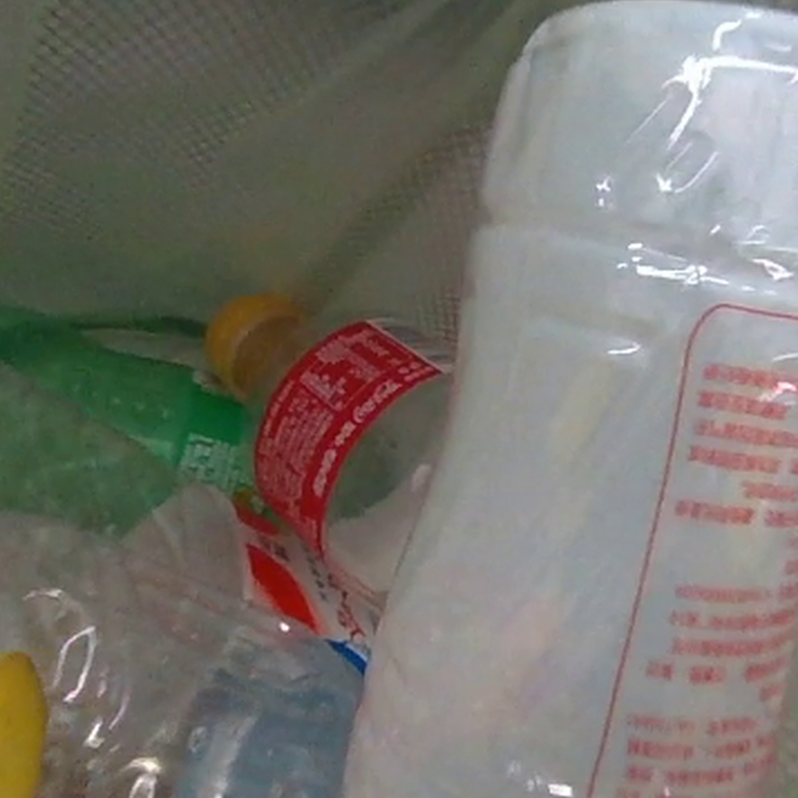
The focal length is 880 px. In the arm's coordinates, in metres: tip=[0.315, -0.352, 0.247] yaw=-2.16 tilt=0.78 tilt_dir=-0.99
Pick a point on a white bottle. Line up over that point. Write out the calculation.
White bottle: pixel (662, 457)
Where the gripper would land: (439, 697)
Error right in the picture ≈ 0.015 m
Error up in the picture ≈ 0.023 m
Picture right, in the arm's axes = (cos(yaw), sin(yaw)) = (cos(-2.16), sin(-2.16)) = (-0.556, -0.831)
Picture up, in the arm's axes = (-sin(yaw), cos(yaw)) = (0.831, -0.556)
Move = error right * picture right + error up * picture up = 0.015 * (-0.556, -0.831) + 0.023 * (0.831, -0.556) = (0.011, -0.025) m
Target = tip + move = (0.315, -0.352) + (0.011, -0.025) = (0.326, -0.377) m
Length of the move = sqrt(0.011^2 + (-0.025)^2) = 0.027 m
Lined up to begin with (within 0.02 m)? 0.027 >= 0.02, so no
